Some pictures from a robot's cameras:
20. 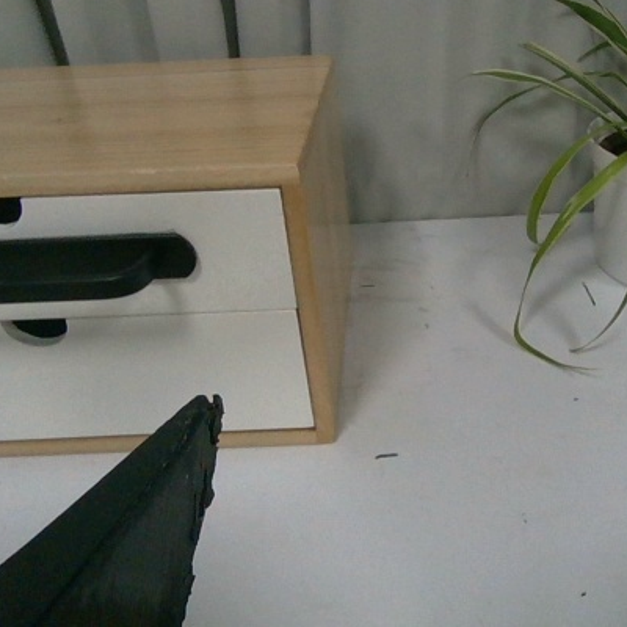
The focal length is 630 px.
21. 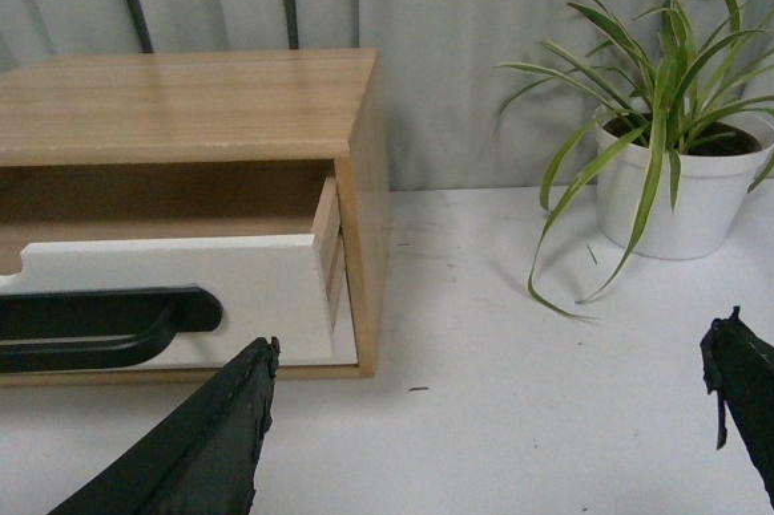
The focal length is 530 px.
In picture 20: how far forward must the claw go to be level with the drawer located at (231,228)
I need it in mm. 231
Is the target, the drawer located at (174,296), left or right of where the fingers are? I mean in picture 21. left
